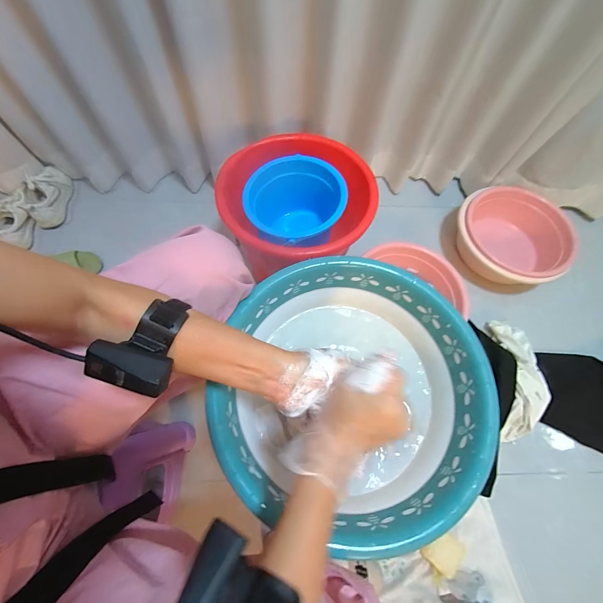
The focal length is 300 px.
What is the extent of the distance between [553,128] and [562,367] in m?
0.635

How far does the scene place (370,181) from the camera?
0.626m

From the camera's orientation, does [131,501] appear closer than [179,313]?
No

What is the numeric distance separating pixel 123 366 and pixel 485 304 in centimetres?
95.9

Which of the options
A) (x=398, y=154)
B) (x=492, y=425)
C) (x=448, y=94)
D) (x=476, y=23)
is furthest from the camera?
(x=398, y=154)

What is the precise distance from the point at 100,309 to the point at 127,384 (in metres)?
0.077

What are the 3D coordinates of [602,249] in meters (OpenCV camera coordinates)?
(1.010, -0.175, 0.991)

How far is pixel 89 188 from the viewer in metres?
0.966

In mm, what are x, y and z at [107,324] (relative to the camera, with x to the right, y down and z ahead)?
(-186, 22, 284)

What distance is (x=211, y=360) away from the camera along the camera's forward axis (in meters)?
0.294

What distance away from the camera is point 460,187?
1.044m

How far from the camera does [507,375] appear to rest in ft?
2.372

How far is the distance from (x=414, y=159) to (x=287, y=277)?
75.2 centimetres

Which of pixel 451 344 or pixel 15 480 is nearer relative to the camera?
pixel 15 480

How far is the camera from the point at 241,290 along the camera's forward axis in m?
0.386

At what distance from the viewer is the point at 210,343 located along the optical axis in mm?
293

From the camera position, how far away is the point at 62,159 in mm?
899

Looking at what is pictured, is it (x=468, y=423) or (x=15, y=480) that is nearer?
(x=15, y=480)

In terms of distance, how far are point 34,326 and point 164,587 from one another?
29.3 cm

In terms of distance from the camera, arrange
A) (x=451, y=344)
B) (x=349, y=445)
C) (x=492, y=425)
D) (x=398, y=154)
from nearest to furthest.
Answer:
1. (x=349, y=445)
2. (x=492, y=425)
3. (x=451, y=344)
4. (x=398, y=154)

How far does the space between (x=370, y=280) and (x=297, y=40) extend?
748 millimetres

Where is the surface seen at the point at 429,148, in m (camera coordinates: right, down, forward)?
(0.397, -0.474, 0.916)

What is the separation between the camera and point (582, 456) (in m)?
0.728
